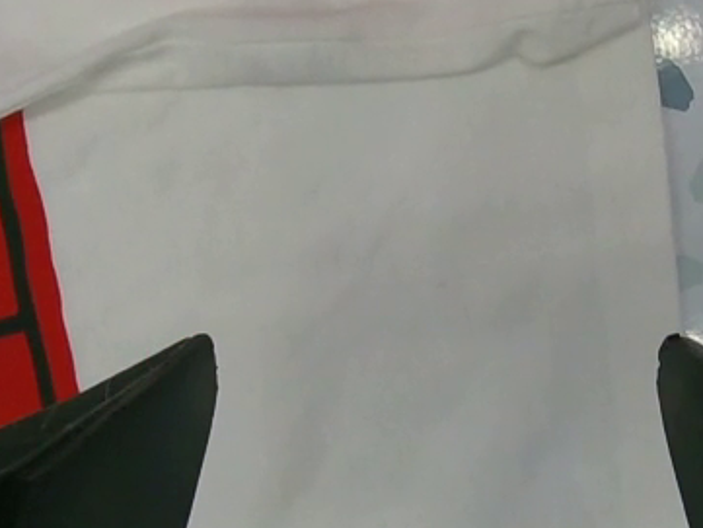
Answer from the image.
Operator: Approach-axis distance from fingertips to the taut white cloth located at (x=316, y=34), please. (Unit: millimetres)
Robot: approx. 144 millimetres
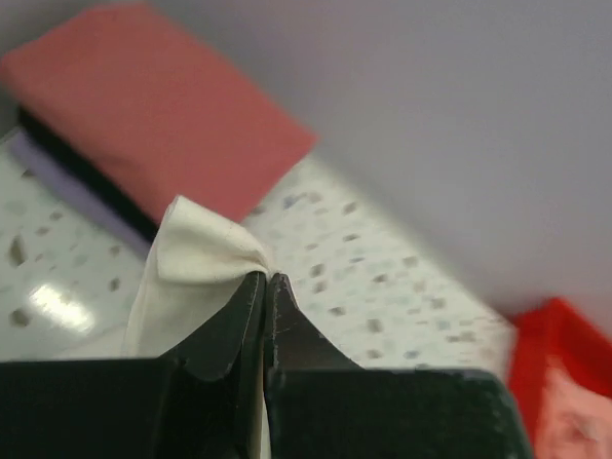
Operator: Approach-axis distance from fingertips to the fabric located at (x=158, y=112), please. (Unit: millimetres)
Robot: approx. 284 millimetres
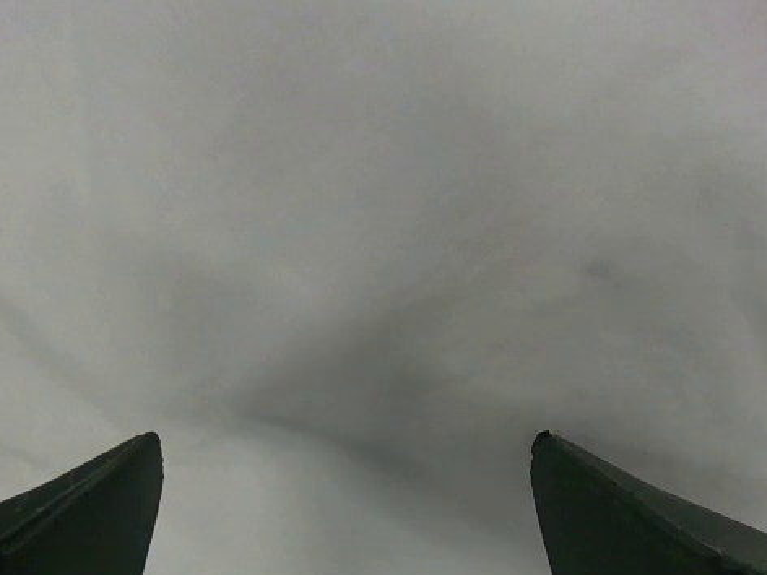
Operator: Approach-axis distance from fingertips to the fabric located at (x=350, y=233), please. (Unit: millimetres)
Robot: approx. 52 millimetres
